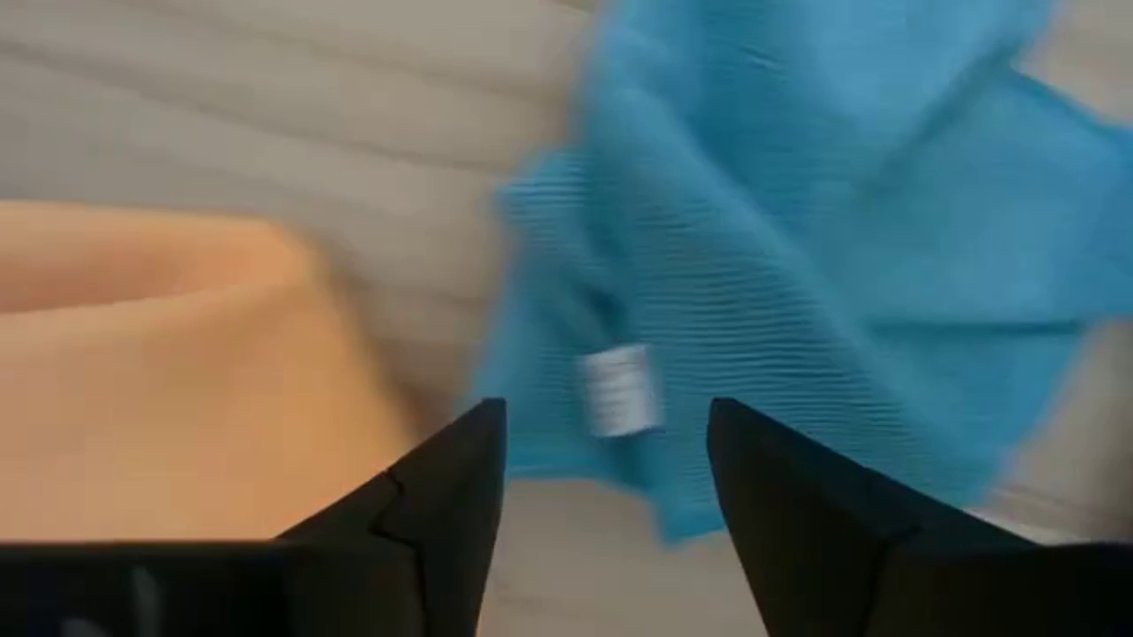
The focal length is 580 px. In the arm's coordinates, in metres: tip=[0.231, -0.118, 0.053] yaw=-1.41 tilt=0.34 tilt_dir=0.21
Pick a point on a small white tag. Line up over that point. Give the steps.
Small white tag: at (615, 368)
Going straight down, the gripper lands at: (603, 385)
Gap right in the picture ≈ 0.003 m
Gap up in the picture ≈ 0.006 m
Picture right, in the arm's axes = (cos(yaw), sin(yaw)) = (cos(-1.41), sin(-1.41)) = (0.160, -0.987)
Picture up, in the arm's axes = (-sin(yaw), cos(yaw)) = (0.987, 0.160)
Move = gap right × picture right + gap up × picture up = 0.003 × (0.160, -0.987) + 0.006 × (0.987, 0.160) = (0.006, -0.002) m
New position = tip + move = (0.231, -0.118) + (0.006, -0.002) = (0.237, -0.120) m
Distance to move = √(0.006² + (-0.002)²) = 0.006 m
Lined up before the move (within 0.02 m)? 0.006 < 0.02, so yes
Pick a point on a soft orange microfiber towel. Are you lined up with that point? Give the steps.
Soft orange microfiber towel: at (202, 416)
Going straight down, the gripper lands at: (603, 385)
Gap right in the picture ≈ -0.107 m
Gap up in the picture ≈ -0.007 m
Picture right, in the arm's axes = (cos(yaw), sin(yaw)) = (cos(-1.41), sin(-1.41)) = (0.160, -0.987)
Picture up, in the arm's axes = (-sin(yaw), cos(yaw)) = (0.987, 0.160)
Move = gap right × picture right + gap up × picture up = -0.107 × (0.160, -0.987) + (-0.007) × (0.987, 0.160) = (-0.024, 0.104) m
New position = tip + move = (0.231, -0.118) + (-0.024, 0.104) = (0.207, -0.014) m
Distance to move = √((-0.024)² + 0.104²) = 0.107 m
Lined up (within 0.02 m)? 0.107 ≥ 0.02, so no
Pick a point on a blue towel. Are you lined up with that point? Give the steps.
Blue towel: at (824, 211)
Going straight down, the gripper lands at: (603, 385)
Gap right in the picture ≈ 0.066 m
Gap up in the picture ≈ 0.051 m
Picture right, in the arm's axes = (cos(yaw), sin(yaw)) = (cos(-1.41), sin(-1.41)) = (0.160, -0.987)
Picture up, in the arm's axes = (-sin(yaw), cos(yaw)) = (0.987, 0.160)
Move = gap right × picture right + gap up × picture up = 0.066 × (0.160, -0.987) + 0.051 × (0.987, 0.160) = (0.061, -0.057) m
New position = tip + move = (0.231, -0.118) + (0.061, -0.057) = (0.292, -0.175) m
Distance to move = √(0.061² + (-0.057)²) = 0.083 m
Lined up (within 0.02 m)? 0.083 ≥ 0.02, so no
